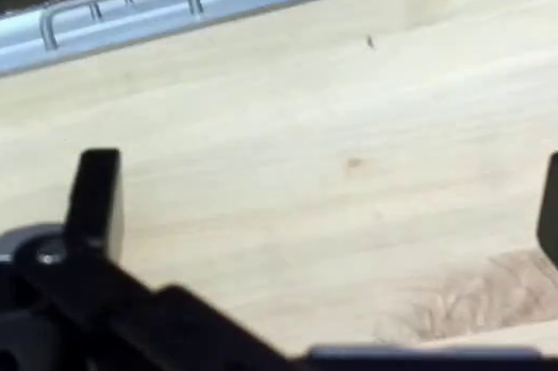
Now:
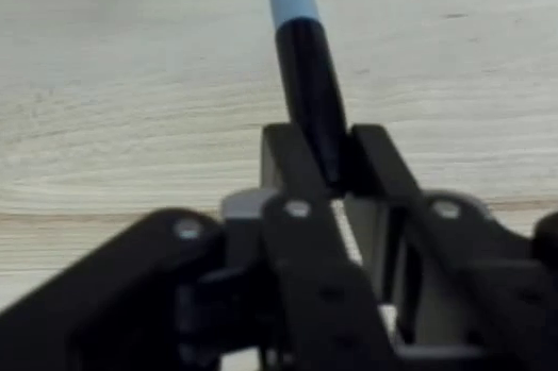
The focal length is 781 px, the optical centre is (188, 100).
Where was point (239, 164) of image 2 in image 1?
out of view
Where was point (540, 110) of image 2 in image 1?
out of view
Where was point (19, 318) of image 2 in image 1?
on the gripper
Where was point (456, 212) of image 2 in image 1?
on the gripper
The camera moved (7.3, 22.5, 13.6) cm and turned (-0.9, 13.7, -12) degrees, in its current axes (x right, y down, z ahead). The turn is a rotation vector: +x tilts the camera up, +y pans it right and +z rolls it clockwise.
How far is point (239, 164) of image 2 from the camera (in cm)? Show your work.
Same point in image 1: out of view, so can't triangulate
Depth by eye ≈ 33.7 cm
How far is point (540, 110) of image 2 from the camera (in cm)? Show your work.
Same point in image 1: out of view, so can't triangulate
Depth by eye ≈ 34.2 cm
